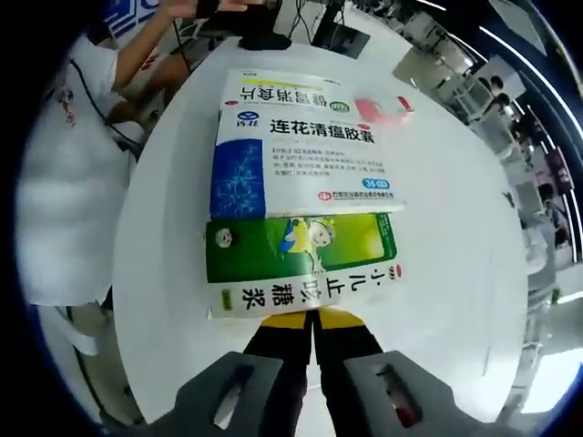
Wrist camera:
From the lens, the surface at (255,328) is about 13cm away.
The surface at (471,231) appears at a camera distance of 26cm.
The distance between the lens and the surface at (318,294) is 10cm.
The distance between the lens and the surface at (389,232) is 12cm.
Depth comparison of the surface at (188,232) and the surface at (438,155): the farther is the surface at (438,155).
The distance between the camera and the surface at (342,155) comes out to 12cm.
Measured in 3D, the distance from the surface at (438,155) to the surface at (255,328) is 39cm.
